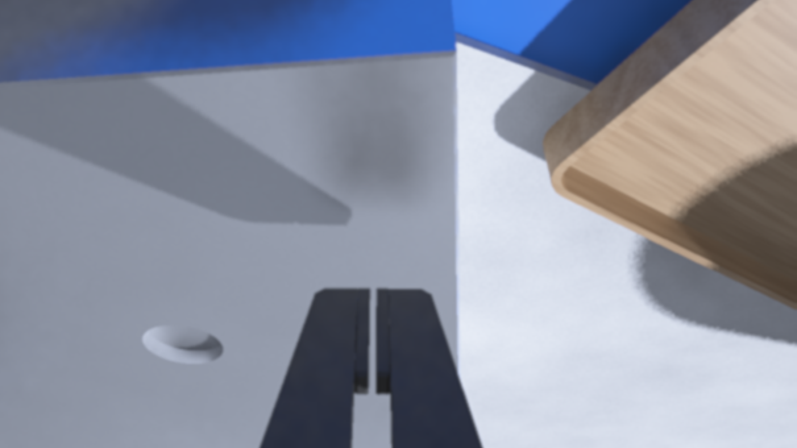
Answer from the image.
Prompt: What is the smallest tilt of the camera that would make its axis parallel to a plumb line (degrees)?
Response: 51

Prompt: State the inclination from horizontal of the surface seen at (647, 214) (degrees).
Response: 89

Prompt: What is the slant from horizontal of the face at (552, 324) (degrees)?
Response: 0

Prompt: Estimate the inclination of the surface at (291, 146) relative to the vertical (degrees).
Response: 90

